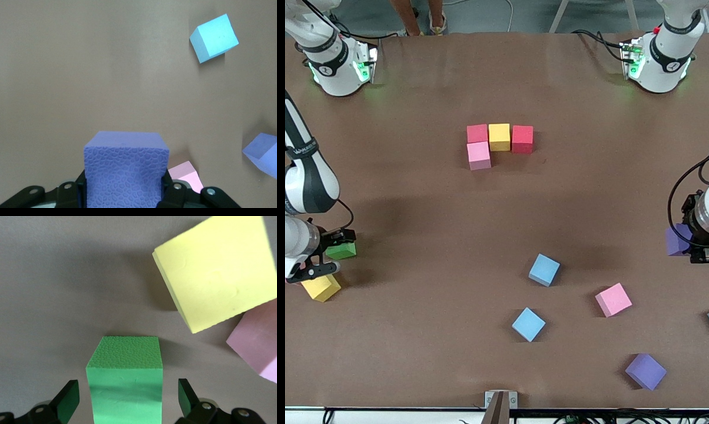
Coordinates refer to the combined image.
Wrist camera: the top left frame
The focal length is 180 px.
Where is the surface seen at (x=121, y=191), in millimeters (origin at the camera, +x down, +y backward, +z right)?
(63, -127, -13)

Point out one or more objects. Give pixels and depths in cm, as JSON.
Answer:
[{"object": "purple matte foam cube", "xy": [126, 173], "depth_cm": 12.6}]

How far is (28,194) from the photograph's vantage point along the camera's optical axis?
0.334 feet

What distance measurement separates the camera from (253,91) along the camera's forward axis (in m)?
0.390

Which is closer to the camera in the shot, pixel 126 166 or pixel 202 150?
pixel 126 166

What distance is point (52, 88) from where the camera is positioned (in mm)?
403

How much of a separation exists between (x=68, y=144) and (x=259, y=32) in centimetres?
48.8

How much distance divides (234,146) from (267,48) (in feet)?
0.737

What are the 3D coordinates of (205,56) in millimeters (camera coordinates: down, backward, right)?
(-92, -354, 132)

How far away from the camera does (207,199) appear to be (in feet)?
0.327

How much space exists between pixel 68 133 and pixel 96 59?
0.584 ft

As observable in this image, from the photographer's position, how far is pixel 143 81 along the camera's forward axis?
0.397m

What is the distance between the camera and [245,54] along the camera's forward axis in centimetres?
38.9

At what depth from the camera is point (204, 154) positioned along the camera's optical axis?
1.302ft

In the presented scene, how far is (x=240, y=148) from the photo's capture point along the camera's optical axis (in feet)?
1.293

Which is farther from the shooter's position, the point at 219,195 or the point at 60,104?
the point at 60,104

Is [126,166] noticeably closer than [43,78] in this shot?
Yes

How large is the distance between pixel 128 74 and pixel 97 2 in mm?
170
